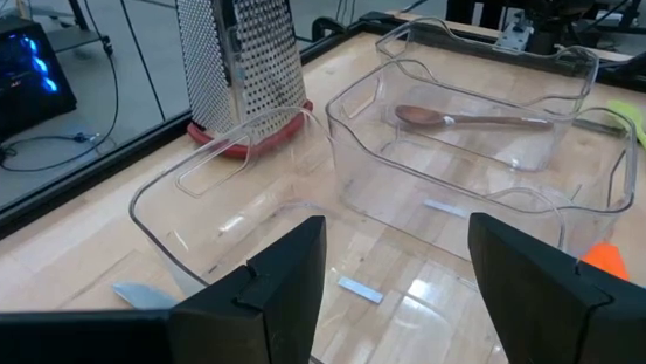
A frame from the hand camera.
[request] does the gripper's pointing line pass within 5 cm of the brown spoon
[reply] Nope.
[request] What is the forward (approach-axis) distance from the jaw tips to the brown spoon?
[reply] It's 43.2 cm.
